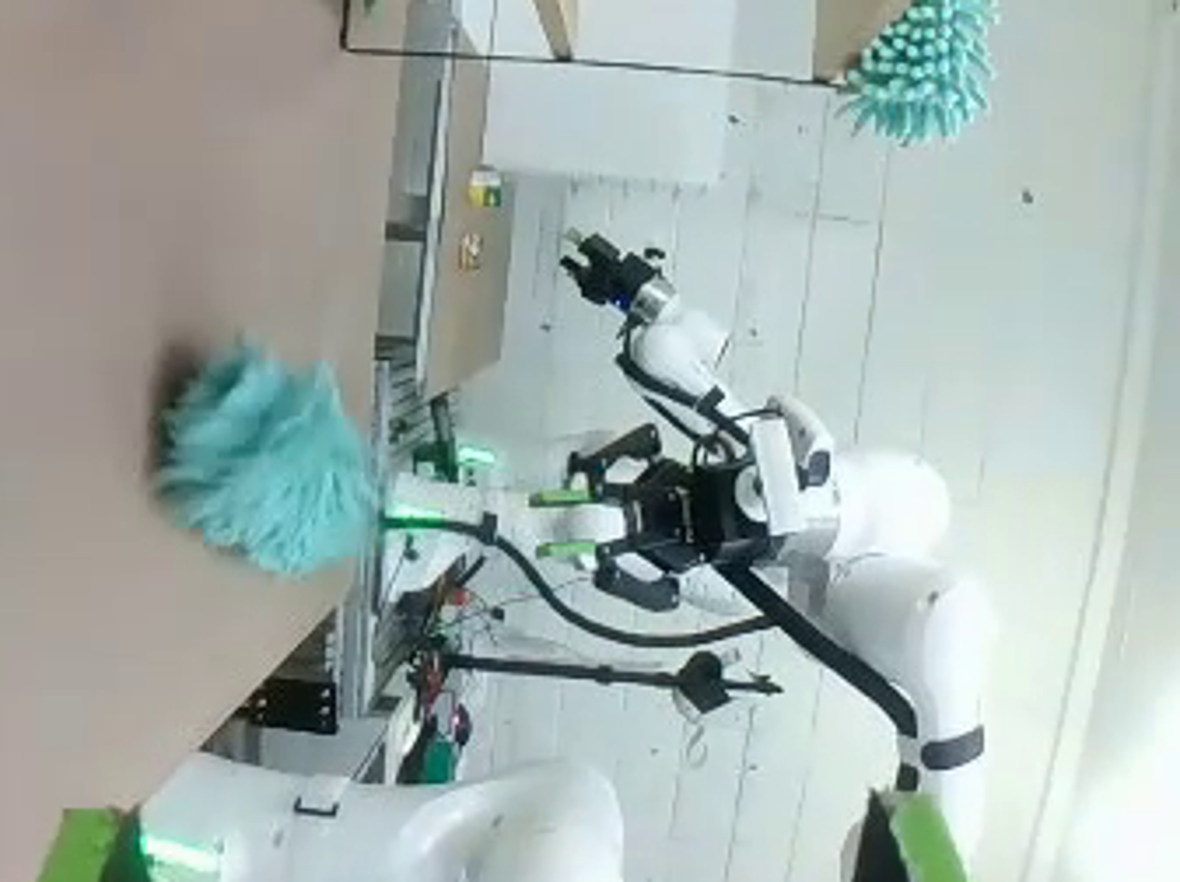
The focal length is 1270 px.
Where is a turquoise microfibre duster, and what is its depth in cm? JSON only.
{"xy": [267, 481], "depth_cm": 65.8}
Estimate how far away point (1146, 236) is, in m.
2.710
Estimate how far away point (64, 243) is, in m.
0.464
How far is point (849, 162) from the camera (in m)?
2.745
